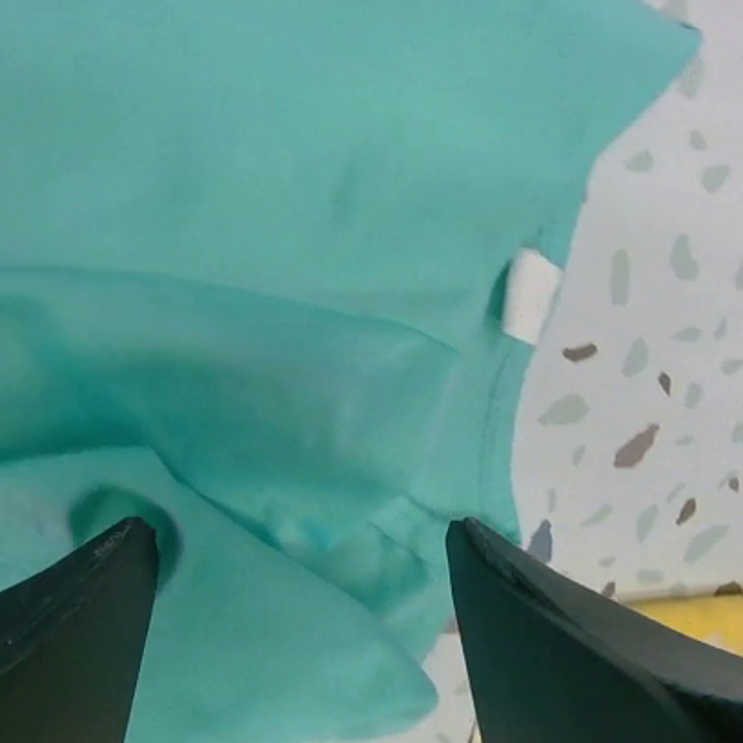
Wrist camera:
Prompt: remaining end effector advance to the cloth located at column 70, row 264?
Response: 7.1 cm

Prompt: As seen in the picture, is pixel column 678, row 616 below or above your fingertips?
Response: below

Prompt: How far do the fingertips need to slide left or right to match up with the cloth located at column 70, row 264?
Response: left: 5.9 cm

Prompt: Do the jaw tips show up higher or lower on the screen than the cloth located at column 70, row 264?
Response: lower

